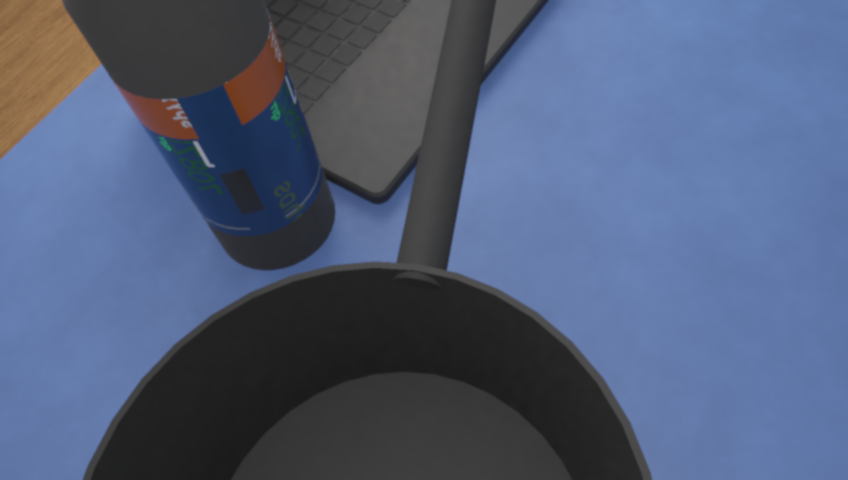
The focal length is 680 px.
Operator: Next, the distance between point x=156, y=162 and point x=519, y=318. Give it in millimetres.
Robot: 311 mm
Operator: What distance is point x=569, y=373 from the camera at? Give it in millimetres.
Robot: 263 mm
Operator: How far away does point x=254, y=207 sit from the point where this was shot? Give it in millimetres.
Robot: 358 mm
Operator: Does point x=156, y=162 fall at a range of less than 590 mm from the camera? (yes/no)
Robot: yes
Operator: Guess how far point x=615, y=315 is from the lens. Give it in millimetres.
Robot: 380 mm
